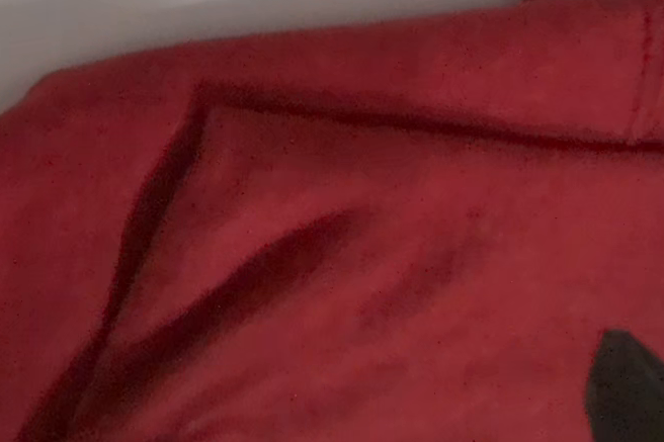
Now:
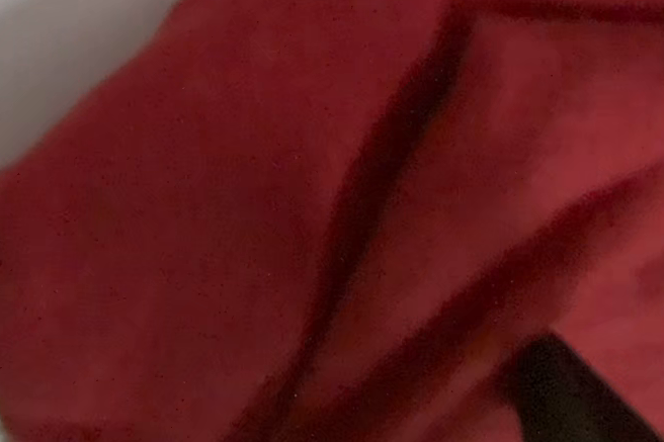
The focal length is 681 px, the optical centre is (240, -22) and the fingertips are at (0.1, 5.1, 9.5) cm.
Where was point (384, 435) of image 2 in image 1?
[151, 393]
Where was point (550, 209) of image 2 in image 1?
[263, 238]
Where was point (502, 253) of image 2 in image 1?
[233, 266]
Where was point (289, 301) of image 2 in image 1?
[94, 293]
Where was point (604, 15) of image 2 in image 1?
[295, 111]
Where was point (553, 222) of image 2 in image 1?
[268, 247]
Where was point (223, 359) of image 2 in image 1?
[47, 331]
